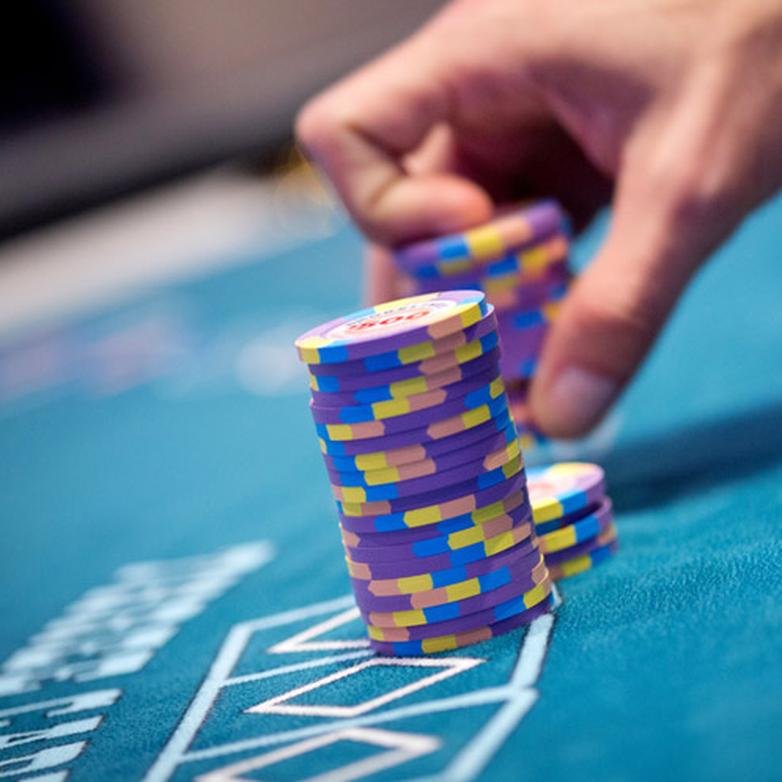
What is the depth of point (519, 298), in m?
0.62
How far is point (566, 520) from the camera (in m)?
0.55
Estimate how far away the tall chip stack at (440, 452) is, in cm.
50.9
